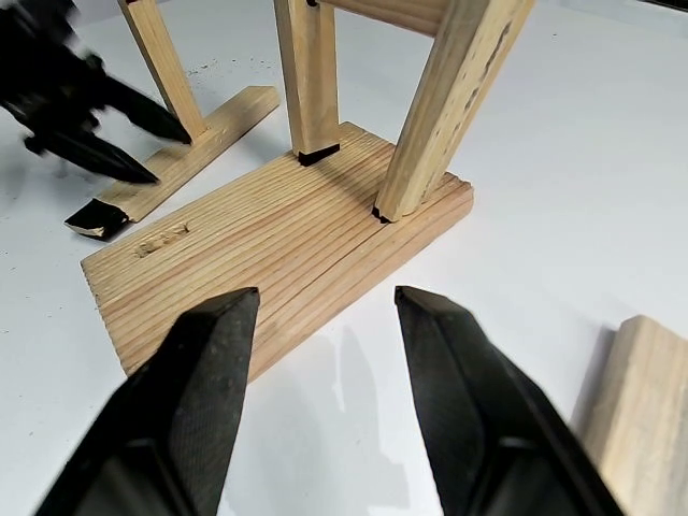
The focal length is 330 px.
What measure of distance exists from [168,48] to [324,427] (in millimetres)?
291

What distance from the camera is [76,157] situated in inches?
9.22

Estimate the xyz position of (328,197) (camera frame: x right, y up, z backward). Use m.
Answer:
(-0.007, 0.054, -0.221)

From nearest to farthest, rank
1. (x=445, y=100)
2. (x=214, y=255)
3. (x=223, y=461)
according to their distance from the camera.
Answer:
(x=223, y=461), (x=445, y=100), (x=214, y=255)

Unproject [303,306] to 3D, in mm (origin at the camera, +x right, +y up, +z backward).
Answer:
(-19, -16, -176)

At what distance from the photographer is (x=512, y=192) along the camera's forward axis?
0.24m

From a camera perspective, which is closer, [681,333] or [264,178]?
[681,333]

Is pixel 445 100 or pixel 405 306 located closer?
pixel 405 306

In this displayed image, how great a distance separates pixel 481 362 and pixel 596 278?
0.18 metres

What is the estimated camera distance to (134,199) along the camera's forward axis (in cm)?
26.0

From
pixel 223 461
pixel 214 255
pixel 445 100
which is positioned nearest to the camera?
pixel 223 461

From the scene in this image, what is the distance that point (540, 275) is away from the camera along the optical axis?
0.657 feet

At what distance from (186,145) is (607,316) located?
1.108ft

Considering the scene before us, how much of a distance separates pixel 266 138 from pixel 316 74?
4.91 inches

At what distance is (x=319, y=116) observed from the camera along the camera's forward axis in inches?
9.03

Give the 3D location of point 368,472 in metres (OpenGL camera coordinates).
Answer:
(0.013, -0.089, -0.148)

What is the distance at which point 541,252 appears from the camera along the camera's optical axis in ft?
0.69

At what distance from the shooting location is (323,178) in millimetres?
234

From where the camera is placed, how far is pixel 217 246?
204 mm

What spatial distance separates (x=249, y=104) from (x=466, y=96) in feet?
0.84

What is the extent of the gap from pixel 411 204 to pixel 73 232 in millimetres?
263

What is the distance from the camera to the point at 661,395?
0.14 metres

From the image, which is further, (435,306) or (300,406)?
(300,406)
